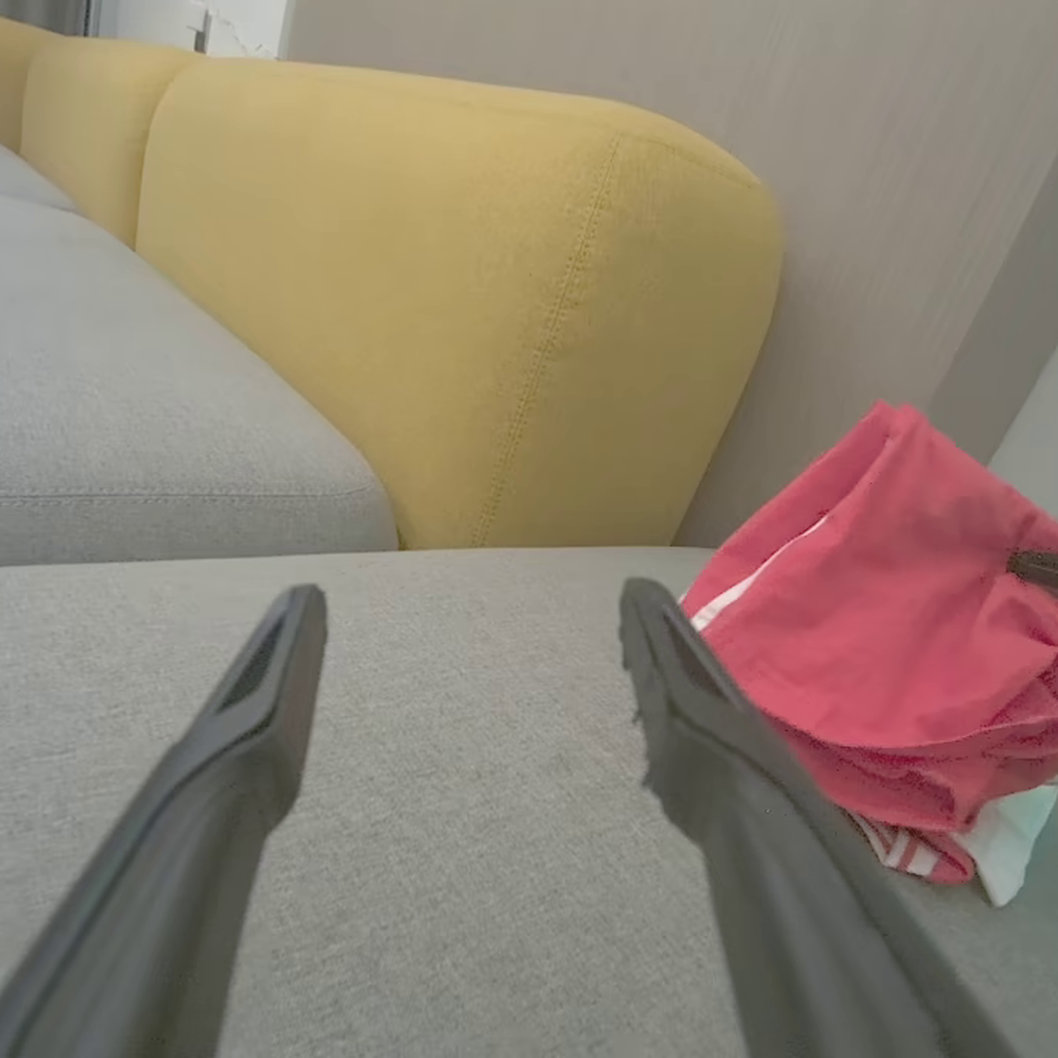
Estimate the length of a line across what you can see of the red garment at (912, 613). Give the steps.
Physical span ~ 15.2 cm
Edges: (794, 483), (1057, 773)
Span in the image = sqrt((1057 - 794)**2 + (773 - 483)**2) = 391 px
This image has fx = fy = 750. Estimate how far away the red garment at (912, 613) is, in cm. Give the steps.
Depth = focal length * physical span / span in the image = 750 * 15.2 / 391 = 29.2 cm
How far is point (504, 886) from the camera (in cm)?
22.7
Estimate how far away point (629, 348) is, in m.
0.614
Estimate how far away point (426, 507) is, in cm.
68.2
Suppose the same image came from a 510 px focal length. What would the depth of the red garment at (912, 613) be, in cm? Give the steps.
Depth = focal length * physical span / span in the image = 510 * 15.2 / 391 = 19.8 cm
